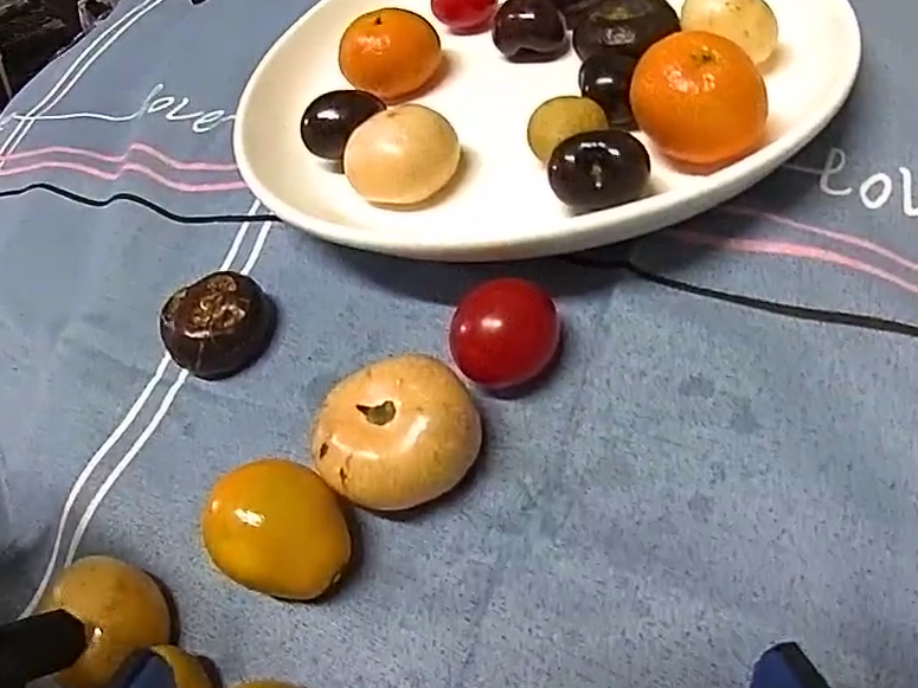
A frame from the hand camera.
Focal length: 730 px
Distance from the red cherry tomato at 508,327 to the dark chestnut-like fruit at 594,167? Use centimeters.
6.1
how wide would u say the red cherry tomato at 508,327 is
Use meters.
0.031
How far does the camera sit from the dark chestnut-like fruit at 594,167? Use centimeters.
21.0
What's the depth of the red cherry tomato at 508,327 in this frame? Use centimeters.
19.9
